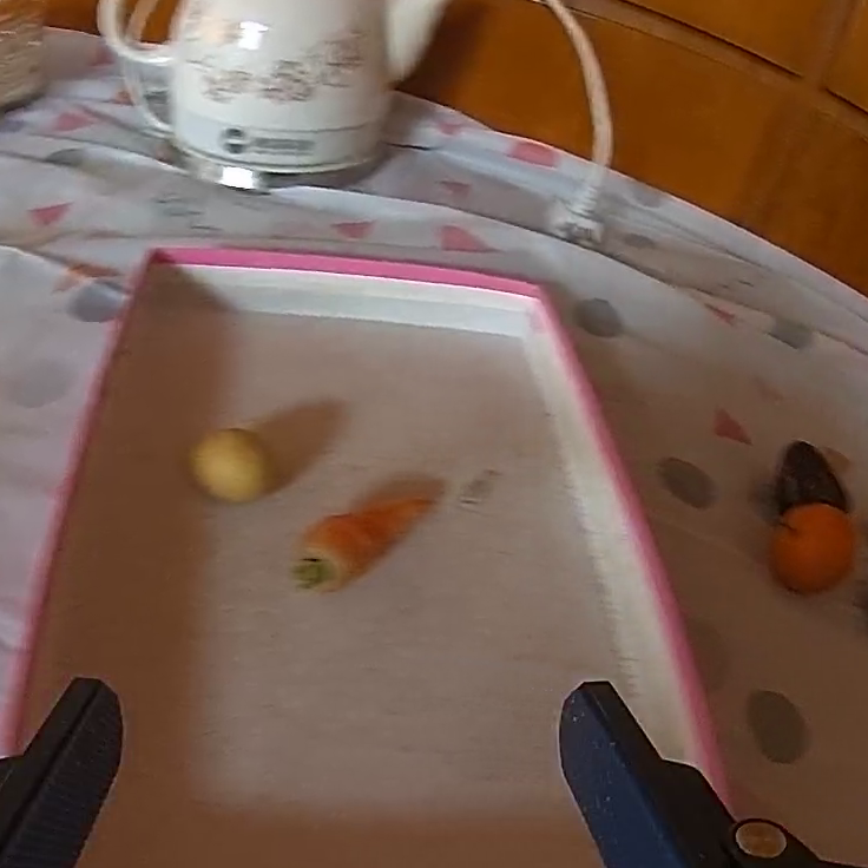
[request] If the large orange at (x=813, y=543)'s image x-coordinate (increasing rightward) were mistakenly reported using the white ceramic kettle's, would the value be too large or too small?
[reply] Too small.
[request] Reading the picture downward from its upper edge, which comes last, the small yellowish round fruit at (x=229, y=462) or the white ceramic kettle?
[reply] The small yellowish round fruit.
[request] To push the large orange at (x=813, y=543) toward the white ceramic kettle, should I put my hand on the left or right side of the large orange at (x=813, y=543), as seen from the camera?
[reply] Right.
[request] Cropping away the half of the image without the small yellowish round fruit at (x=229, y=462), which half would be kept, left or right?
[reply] Left.
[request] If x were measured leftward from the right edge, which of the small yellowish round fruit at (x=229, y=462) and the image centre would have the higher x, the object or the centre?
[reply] The object.
